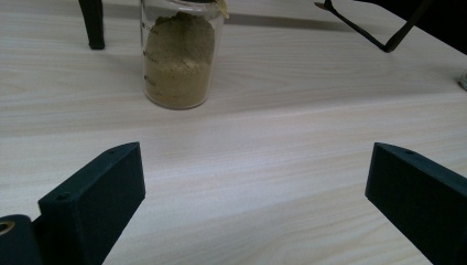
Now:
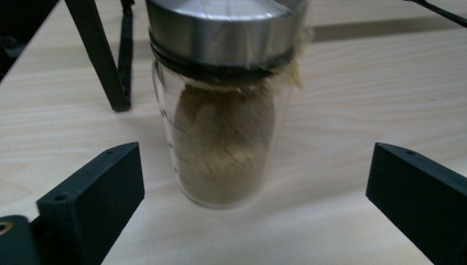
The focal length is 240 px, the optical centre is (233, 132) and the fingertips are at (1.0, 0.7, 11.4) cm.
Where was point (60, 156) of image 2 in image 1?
[46, 71]
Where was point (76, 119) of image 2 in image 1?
[56, 50]
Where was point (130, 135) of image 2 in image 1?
[105, 64]
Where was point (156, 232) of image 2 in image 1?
[129, 118]
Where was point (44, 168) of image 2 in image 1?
[34, 79]
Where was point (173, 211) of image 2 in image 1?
[141, 108]
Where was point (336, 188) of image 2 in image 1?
[254, 106]
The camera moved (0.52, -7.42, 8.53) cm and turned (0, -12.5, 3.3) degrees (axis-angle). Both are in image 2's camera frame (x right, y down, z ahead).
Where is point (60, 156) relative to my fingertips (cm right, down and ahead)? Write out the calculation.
Same point in image 1: (46, 71)
Lens distortion: small
Corrected for the turn = (46, 71) rotated by (0, 12.5, -3.3) degrees = (116, 87)
Parallax in y = 87 − 156 = -69 px
Pixels from centre = 87 − 132 = -45 px
Depth = (focal length × move down − pixels from centre × move ahead) ÷ parallax = (240 × (-7.42) − (-45) × 8.53) ÷ (-69) = (-1780.8 − (-383.85)) ÷ (-69) = -1396.95 ÷ (-69) = 20.2 cm
Right of the camera ≈ -14.8 cm
Down from the camera ≈ 2.0 cm
Offset = (right, down, depth) − fingertips = (-14.8, 2.0, 20.2) − (1.0, 0.7, 11.4) = (-15.8, 1.3, 8.8) cm
Is that point where the fingertips would close? no
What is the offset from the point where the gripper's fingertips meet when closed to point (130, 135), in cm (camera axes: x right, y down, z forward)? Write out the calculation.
Same point in image 1: (105, 64)
Lens distortion: small
Corrected for the turn = (105, 64) rotated by (0, 12.5, -3.3) degrees = (163, 75)
Parallax in y = 75 − 135 = -60 px
Pixels from centre = 75 − 132 = -57 px
Depth = (focal length × move down − pixels from centre × move ahead) ÷ parallax = (240 × (-7.42) − (-57) × 8.53) ÷ (-60) = (-1780.8 − (-486.21)) ÷ (-60) = -1294.59 ÷ (-60) = 21.6 cm
Right of the camera = (x − centre x) × depth ÷ focal length = (130 − 233) × 21.6 ÷ 240 = -9.3 cm
Down from the camera = (y − centre y) × depth ÷ focal length = (135 − 132) × 21.6 ÷ 240 = 0.3 cm
Offset = (right, down, depth) − fingertips = (-9.3, 0.3, 21.6) − (1.0, 0.7, 11.4) = (-10.3, -0.4, 10.2) cm
Is that point where the fingertips would close? no
